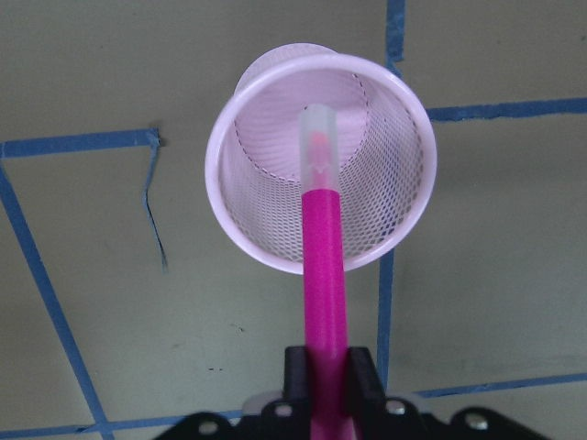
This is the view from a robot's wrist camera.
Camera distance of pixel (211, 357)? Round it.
approx. 0.34 metres
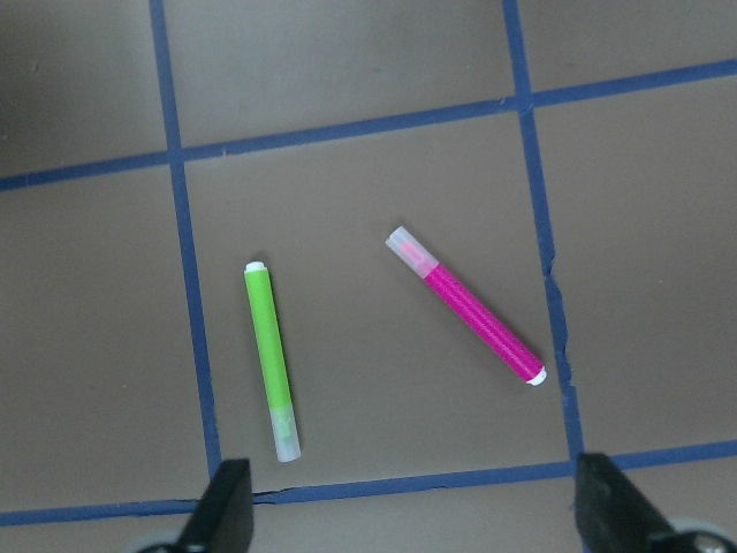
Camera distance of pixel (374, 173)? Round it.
approx. 0.36 metres
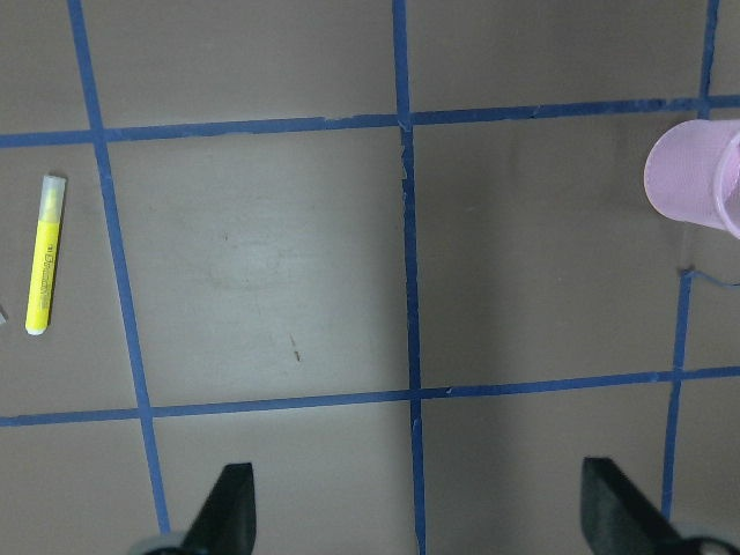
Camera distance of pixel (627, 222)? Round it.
approx. 0.45 metres
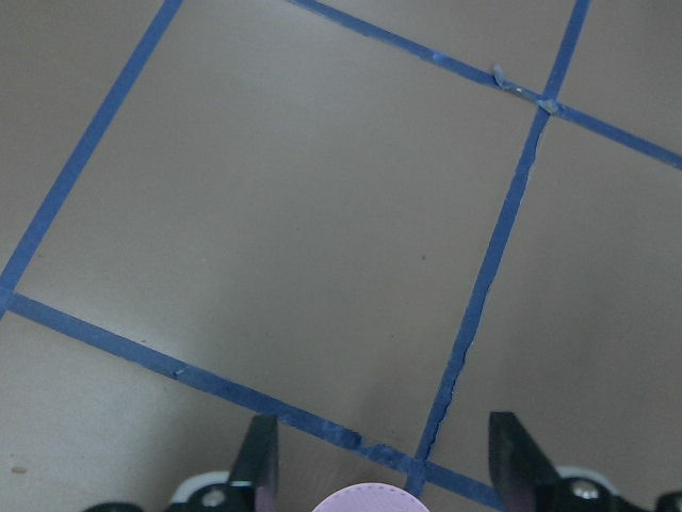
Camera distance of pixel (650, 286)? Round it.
approx. 0.30 metres
